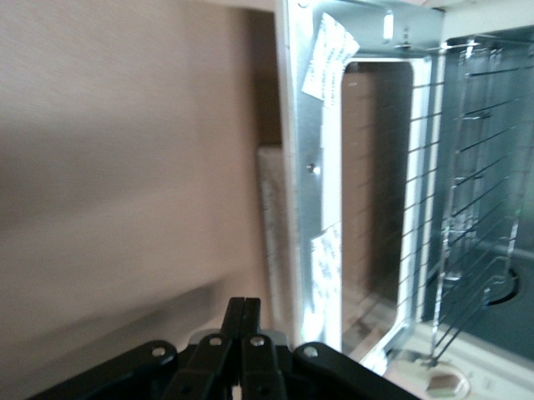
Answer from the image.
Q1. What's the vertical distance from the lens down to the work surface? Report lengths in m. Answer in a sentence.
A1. It's 0.138 m up.

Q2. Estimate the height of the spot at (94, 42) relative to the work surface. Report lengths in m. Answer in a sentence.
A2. It's 0.000 m up.

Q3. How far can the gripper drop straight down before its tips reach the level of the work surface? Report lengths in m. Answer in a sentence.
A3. The tips are 0.034 m up.

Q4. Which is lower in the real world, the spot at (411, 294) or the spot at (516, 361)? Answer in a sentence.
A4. It's the spot at (411, 294).

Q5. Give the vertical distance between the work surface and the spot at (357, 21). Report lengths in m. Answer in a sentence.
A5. It's 0.041 m up.

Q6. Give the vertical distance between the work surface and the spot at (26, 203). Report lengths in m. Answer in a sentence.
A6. It's 0.000 m up.

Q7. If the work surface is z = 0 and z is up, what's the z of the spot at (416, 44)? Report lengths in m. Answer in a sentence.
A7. Its height is 0.042 m.

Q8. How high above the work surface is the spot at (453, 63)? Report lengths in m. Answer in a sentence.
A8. It's 0.048 m up.

